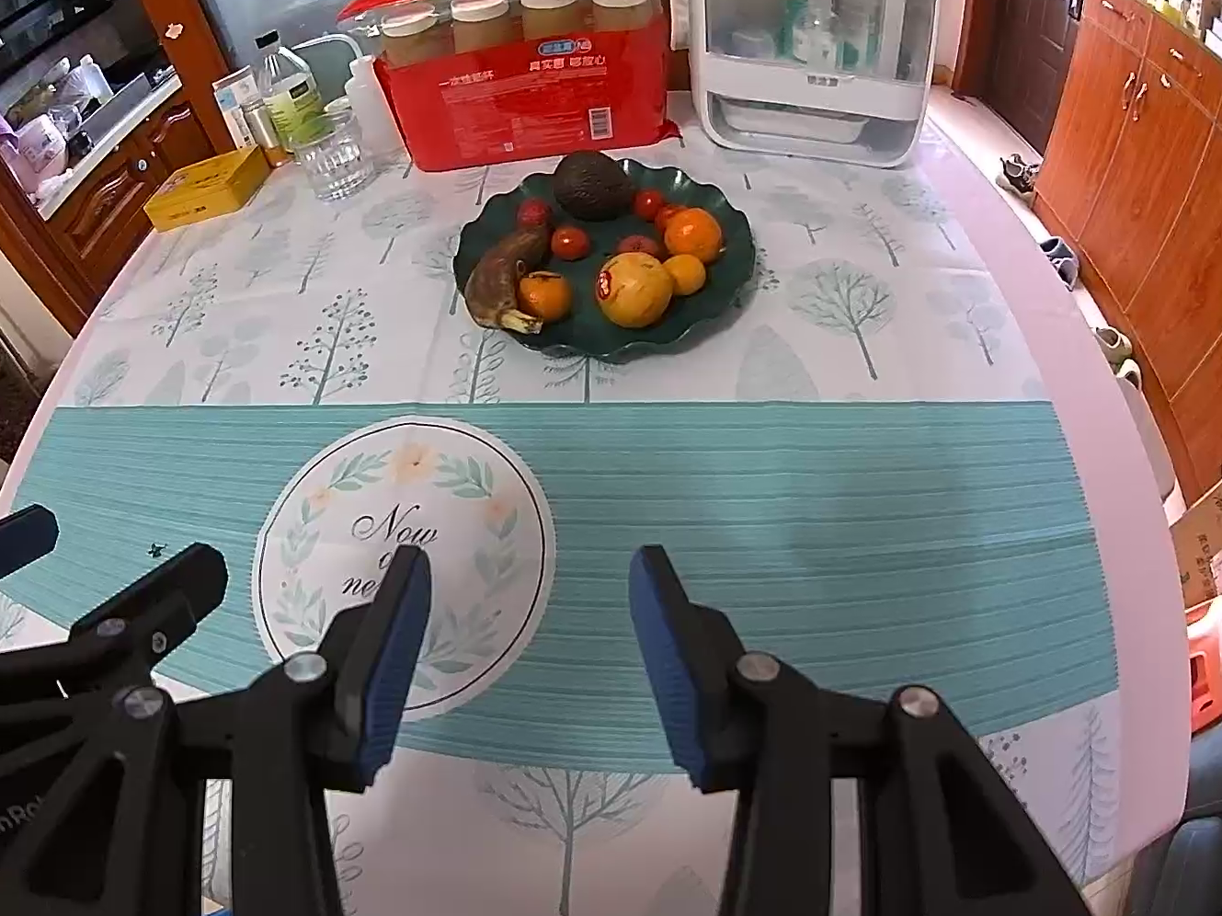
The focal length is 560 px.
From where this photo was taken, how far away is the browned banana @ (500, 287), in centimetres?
Roughly 37.8 centimetres.
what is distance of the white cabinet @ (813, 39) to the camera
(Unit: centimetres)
The camera is 40.3 centimetres from the white cabinet @ (813, 39).
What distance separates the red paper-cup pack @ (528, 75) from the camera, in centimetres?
I'd estimate 47.9 centimetres.
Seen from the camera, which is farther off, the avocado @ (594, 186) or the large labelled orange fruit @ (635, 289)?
The avocado, I'd say.
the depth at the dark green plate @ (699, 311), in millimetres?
I'd say 380 millimetres.
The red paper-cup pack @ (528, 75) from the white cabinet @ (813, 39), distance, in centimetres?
Straight line: 28.7 centimetres.
